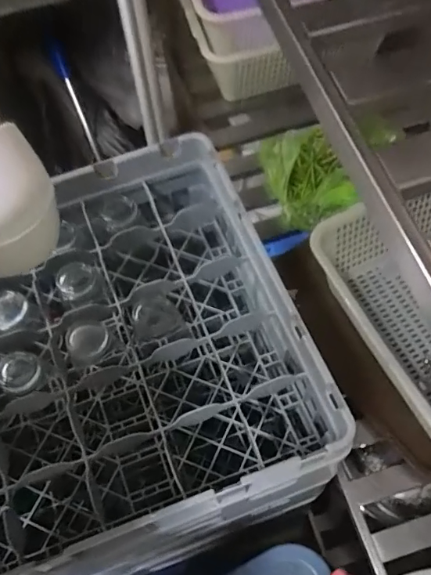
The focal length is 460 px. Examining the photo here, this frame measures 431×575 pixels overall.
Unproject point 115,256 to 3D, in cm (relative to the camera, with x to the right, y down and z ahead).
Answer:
(-15.6, -2.9, 78.0)

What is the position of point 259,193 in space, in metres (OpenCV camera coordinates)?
(0.090, -0.155, 0.963)

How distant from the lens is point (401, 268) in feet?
2.58

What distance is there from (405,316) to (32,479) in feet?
1.97

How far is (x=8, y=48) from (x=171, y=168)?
1.13 m

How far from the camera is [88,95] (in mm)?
1525

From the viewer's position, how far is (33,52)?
155.7 centimetres

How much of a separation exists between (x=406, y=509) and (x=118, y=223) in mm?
629

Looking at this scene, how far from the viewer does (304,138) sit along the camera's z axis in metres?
0.97

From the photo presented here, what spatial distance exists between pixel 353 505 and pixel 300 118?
2.514ft

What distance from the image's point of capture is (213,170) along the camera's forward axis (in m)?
0.72

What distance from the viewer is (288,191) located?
917 mm

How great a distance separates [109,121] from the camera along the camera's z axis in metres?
1.54

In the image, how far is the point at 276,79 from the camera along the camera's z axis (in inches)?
39.77

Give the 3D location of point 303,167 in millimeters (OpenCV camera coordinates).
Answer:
(163, -190, 907)

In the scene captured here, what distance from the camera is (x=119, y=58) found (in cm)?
132.4

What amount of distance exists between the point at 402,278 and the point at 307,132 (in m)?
0.36
